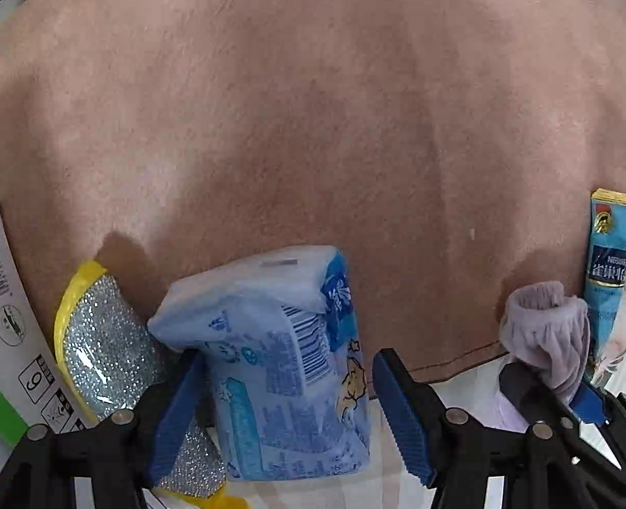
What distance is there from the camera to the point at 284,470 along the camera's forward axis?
0.317 feet

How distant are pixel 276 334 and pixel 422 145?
3.14 inches

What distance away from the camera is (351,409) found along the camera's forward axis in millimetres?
100

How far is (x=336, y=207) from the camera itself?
4.22 inches

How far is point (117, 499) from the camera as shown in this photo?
0.038 meters

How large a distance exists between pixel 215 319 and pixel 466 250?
0.097m

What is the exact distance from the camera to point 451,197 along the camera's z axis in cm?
10.9

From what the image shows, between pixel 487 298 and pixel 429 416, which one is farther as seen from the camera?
pixel 487 298

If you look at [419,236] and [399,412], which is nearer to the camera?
[399,412]

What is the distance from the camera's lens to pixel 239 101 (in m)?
0.092

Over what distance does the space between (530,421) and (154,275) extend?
17.1cm

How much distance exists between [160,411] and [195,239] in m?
0.059

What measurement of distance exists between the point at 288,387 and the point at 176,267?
0.059m

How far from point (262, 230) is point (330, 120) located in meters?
0.044

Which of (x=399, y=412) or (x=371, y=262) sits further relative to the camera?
(x=371, y=262)

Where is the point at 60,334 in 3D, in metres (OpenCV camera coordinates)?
(-0.094, 0.029, 0.087)

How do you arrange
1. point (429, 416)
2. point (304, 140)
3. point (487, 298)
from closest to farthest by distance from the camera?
point (429, 416) → point (304, 140) → point (487, 298)

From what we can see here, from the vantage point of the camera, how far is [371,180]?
0.345 feet

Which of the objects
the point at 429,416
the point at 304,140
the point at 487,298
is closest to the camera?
the point at 429,416

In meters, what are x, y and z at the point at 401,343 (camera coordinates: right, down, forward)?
(0.038, 0.037, 0.128)

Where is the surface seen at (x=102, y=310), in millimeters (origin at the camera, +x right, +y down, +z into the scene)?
(-74, 19, 93)

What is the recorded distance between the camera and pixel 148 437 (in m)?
0.060

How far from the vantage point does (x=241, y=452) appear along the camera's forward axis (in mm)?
97
